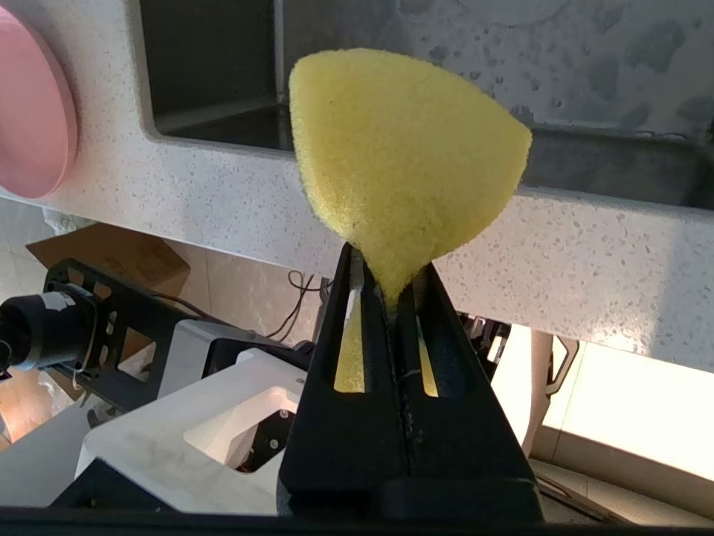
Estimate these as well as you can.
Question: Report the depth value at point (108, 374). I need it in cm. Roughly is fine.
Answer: 58 cm

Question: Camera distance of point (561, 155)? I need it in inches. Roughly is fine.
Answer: 17 in

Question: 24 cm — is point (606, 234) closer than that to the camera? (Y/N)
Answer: N

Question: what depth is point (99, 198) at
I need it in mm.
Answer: 507 mm

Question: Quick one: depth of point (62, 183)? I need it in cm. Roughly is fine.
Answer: 52 cm

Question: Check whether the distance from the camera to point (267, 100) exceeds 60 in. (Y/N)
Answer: N

